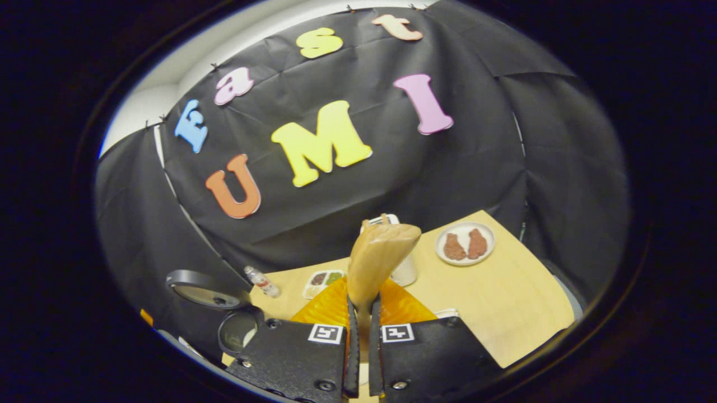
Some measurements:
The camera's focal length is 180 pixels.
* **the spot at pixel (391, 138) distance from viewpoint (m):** 0.672
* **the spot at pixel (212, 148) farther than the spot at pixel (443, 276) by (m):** 0.143
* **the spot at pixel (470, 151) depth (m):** 0.657
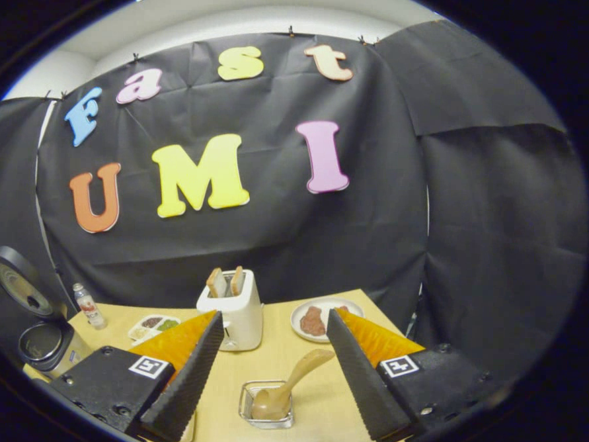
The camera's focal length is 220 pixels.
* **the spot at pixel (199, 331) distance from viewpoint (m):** 0.103
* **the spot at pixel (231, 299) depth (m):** 0.424
